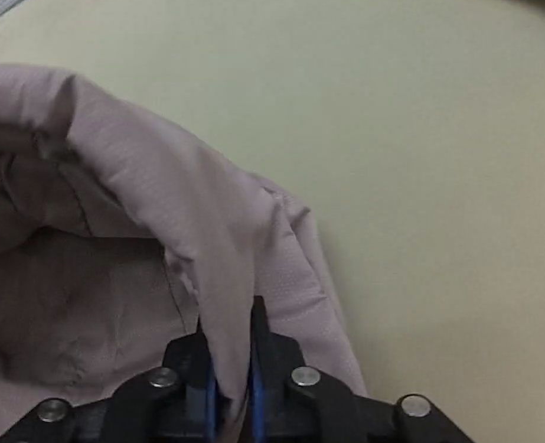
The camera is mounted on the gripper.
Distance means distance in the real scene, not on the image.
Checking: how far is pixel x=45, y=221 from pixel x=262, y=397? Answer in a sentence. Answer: They're about 14.1 centimetres apart.
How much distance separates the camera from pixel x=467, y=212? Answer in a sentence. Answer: It's roughly 18.2 centimetres from the lens.
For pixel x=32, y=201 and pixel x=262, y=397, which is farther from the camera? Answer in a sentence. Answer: That's pixel x=32, y=201.
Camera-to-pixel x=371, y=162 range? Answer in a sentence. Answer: Pixel x=371, y=162 sits about 21.2 centimetres away.
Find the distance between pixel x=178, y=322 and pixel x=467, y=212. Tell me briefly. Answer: roughly 16.4 centimetres
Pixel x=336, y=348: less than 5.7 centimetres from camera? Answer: no
